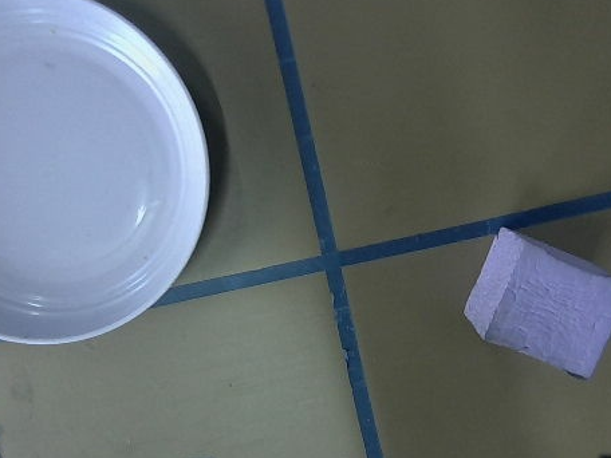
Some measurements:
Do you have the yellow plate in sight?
no
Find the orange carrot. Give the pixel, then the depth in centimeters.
I don't see an orange carrot.
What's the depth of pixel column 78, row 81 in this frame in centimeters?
Pixel column 78, row 81 sits about 36.8 cm away.
